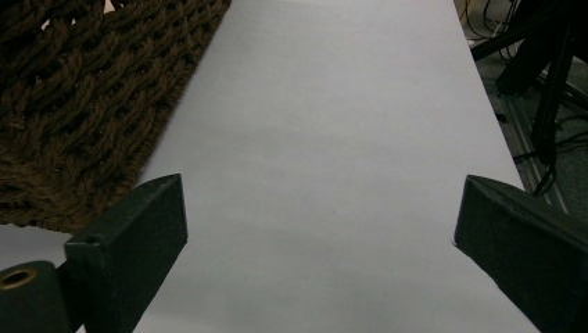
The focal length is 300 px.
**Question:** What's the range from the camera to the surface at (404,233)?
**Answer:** 162 millimeters

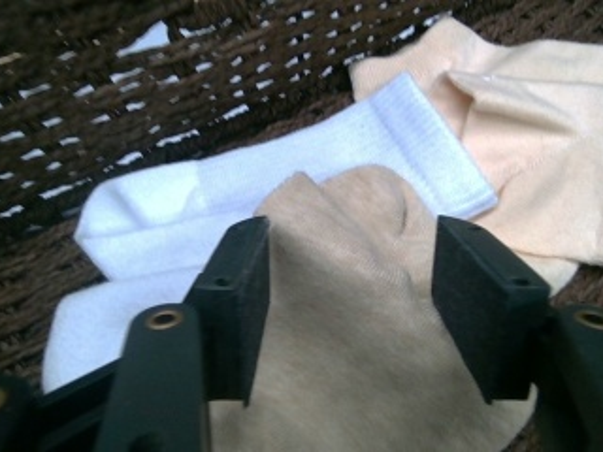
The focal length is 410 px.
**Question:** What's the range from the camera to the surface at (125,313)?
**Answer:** 133 millimeters

